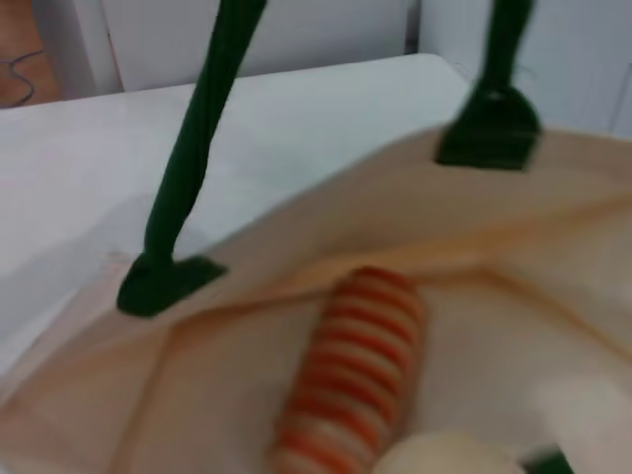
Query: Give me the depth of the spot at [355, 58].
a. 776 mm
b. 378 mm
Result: a. 776 mm
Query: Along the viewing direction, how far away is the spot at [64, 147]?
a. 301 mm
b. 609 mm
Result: b. 609 mm
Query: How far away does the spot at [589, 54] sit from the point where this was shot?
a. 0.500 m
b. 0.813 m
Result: a. 0.500 m
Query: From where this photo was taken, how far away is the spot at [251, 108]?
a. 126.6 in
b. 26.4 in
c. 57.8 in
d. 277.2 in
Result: b. 26.4 in
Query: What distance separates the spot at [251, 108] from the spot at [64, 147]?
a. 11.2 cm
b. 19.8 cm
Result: b. 19.8 cm
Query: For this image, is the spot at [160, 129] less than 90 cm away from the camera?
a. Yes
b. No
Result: a. Yes
